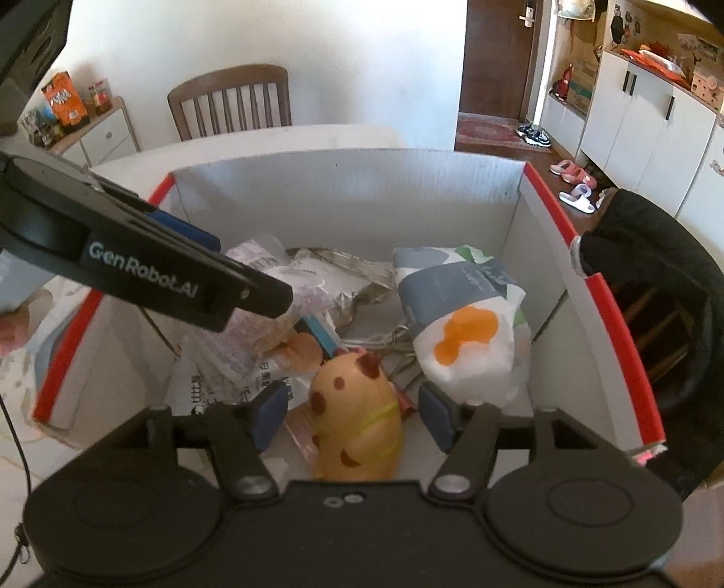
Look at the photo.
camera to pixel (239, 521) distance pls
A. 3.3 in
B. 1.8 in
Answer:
B.
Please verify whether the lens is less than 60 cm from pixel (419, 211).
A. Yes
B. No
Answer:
A.
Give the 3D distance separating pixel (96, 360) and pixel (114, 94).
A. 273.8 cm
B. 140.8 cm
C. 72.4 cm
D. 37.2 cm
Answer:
B.
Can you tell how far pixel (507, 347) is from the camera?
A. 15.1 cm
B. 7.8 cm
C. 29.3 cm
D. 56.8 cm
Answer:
A.
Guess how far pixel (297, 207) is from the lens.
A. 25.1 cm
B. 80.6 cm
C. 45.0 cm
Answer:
A.
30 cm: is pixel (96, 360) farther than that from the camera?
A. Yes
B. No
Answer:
B.
